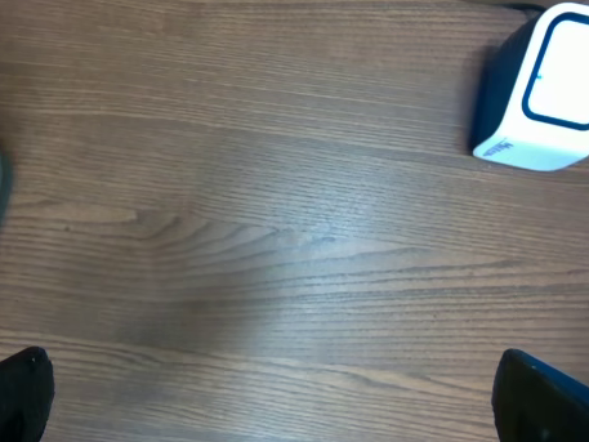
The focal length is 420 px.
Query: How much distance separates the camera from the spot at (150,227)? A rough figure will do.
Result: approx. 39 cm
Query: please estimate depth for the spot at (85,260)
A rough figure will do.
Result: approx. 38 cm
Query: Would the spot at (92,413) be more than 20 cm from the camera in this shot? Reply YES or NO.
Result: YES
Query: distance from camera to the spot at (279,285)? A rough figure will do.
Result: approx. 40 cm
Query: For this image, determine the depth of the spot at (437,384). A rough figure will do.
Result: approx. 41 cm
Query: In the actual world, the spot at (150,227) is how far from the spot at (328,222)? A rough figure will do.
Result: approx. 17 cm
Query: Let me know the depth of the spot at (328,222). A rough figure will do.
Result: approx. 41 cm
